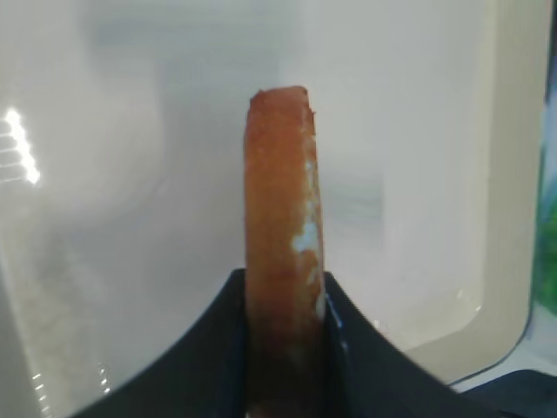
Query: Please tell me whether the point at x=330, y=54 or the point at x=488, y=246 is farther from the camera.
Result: the point at x=488, y=246
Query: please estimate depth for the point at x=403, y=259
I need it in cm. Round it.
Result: Looks like 23 centimetres.
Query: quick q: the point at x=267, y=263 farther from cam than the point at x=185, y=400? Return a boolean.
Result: True
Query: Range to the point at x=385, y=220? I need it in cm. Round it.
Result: Its depth is about 22 centimetres.
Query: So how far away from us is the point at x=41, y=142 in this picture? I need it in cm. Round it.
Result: Roughly 16 centimetres.
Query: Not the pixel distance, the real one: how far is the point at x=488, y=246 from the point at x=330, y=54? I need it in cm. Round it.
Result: It's about 14 centimetres.
